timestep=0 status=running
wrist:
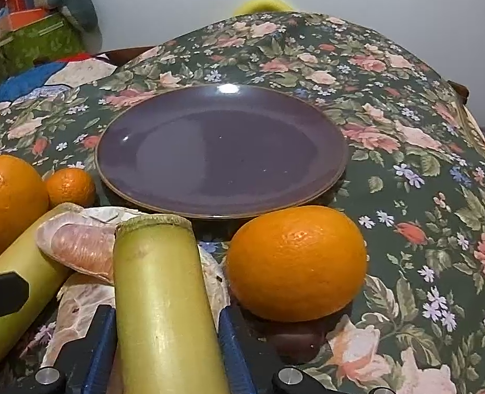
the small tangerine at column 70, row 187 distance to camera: 7.3 inches
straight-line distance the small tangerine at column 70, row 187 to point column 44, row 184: 0.7 inches
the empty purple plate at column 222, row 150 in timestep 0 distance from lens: 9.8 inches
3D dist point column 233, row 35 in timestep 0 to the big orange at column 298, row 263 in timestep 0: 21.4 inches
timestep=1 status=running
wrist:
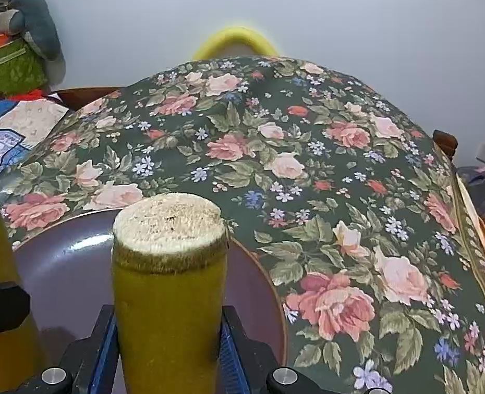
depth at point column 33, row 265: 7.2 inches
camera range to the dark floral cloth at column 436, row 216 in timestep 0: 8.3 inches
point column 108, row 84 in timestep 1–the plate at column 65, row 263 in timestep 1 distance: 57.5 inches
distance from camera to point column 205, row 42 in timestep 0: 21.8 inches
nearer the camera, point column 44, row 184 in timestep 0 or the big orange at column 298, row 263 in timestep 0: the big orange at column 298, row 263 in timestep 0
